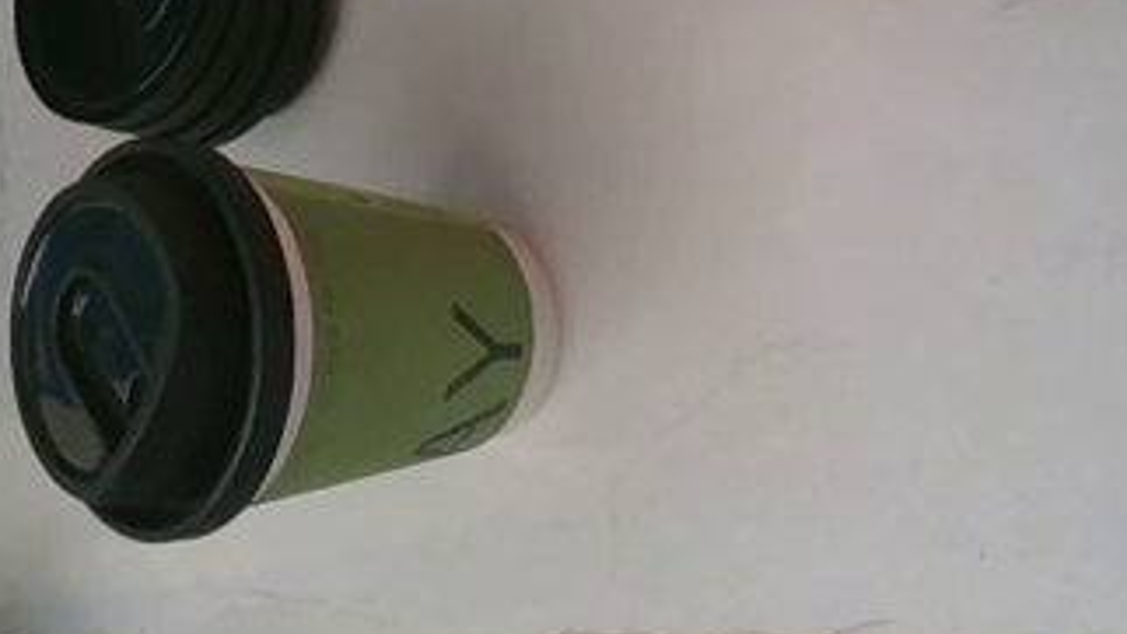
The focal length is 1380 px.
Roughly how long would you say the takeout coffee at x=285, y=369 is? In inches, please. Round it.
5
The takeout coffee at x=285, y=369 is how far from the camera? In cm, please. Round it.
28
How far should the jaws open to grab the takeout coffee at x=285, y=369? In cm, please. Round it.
8
